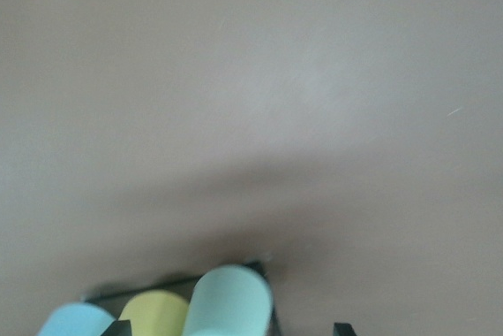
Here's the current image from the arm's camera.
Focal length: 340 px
<question>Shift the hand to face the mint cup at (225,332): how much over and up or down?
A) left: 1.3 cm / down: 4.5 cm
B) left: 1.3 cm / up: 4.5 cm</question>
<answer>A</answer>
<question>Could you estimate how far the mint cup at (225,332) is from the camera?
A) 35.9 cm
B) 25.4 cm
C) 12.7 cm
D) 18.0 cm</question>
<answer>B</answer>
